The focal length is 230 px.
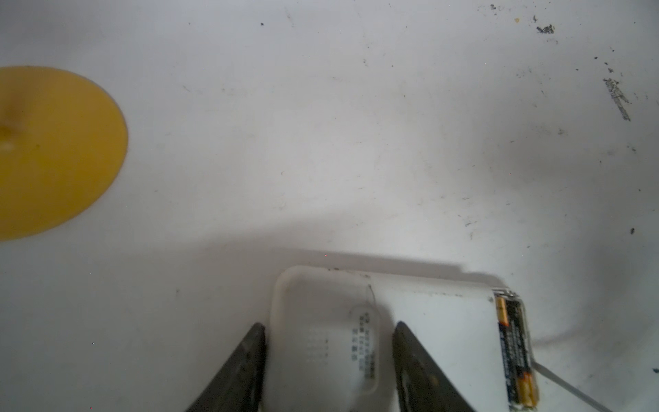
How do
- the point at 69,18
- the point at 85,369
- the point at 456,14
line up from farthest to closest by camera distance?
the point at 456,14
the point at 69,18
the point at 85,369

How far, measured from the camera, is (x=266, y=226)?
0.111m

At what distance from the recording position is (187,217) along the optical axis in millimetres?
104

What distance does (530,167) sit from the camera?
0.165m

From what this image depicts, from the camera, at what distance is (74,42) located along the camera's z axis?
0.376 ft

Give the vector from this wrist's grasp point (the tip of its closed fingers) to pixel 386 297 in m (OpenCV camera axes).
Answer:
(0.025, -0.013, 0.004)

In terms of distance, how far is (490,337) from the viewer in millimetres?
106

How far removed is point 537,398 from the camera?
10.5 cm

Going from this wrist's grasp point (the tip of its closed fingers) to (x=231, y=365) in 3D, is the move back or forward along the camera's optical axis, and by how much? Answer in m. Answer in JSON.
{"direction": "back", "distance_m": 0.022}

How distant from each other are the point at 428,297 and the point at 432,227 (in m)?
0.040

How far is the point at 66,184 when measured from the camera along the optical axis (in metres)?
0.096

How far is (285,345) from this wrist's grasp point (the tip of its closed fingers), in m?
0.018

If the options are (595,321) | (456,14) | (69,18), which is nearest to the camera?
(69,18)

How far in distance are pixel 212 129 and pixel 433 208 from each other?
4.98 inches

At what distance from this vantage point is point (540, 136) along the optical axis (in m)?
0.177

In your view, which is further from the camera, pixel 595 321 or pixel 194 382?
pixel 595 321

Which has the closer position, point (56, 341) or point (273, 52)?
point (56, 341)

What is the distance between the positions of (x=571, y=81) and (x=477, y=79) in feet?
0.369

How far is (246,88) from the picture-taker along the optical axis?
0.423 ft

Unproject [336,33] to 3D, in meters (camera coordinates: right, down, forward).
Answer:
(0.005, -0.106, 0.157)

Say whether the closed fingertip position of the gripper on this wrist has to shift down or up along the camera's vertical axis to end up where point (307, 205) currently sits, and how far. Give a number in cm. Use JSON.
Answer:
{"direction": "up", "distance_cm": 4.9}

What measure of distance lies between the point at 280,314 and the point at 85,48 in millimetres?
154

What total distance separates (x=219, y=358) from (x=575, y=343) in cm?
19.1

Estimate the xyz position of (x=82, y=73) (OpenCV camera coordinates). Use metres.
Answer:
(-0.118, -0.057, 0.111)

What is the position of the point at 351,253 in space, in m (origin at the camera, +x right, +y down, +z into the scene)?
(0.012, 0.025, 0.116)

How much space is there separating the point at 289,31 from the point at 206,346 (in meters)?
0.168
